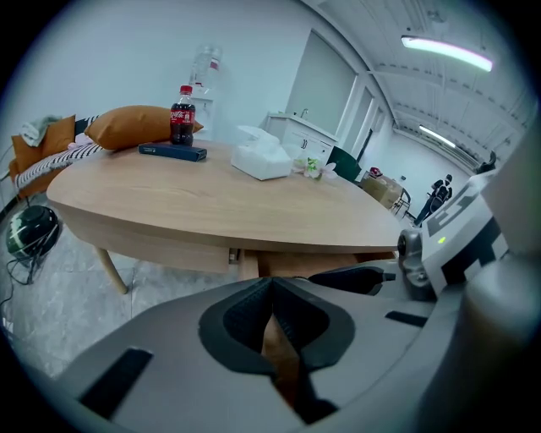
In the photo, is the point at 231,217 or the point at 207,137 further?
the point at 207,137

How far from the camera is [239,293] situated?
75 mm

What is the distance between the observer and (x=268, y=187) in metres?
0.202

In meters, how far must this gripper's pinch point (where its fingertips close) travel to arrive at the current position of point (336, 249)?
0.073

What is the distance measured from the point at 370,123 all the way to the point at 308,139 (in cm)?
280.1

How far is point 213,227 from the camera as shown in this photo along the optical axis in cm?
10.4

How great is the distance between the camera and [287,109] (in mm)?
1536

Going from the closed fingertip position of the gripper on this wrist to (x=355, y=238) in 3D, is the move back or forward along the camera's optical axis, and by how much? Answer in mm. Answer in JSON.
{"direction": "forward", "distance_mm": 42}

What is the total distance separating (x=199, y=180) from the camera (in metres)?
0.164

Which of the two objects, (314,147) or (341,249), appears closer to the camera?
(341,249)

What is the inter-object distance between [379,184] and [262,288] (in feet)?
10.477

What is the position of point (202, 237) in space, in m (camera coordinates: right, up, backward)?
(-0.057, -0.017, -0.098)

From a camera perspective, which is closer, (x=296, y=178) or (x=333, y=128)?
(x=296, y=178)

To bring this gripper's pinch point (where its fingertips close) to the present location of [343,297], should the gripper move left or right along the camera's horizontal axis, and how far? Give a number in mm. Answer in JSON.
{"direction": "right", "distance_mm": 36}

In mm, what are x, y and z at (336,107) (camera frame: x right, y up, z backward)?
(1267, 2091, -1846)

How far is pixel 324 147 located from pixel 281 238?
1.969 meters

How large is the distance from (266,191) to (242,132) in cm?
165.6

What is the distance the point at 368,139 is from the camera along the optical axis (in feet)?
9.615

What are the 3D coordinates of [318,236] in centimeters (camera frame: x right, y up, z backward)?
(5.2, -2.2, -13.4)

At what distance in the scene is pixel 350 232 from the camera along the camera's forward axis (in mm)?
161

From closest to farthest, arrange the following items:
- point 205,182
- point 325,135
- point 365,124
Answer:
point 205,182, point 325,135, point 365,124

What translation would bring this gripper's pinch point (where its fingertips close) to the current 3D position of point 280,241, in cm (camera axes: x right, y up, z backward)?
(0.0, 3.1, -0.4)

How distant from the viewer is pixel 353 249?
144 mm

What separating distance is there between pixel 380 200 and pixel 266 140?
9.893 feet

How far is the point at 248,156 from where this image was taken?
0.673 ft

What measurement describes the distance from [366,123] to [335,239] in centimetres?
409.7

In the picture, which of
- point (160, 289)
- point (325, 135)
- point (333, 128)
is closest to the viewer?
point (160, 289)
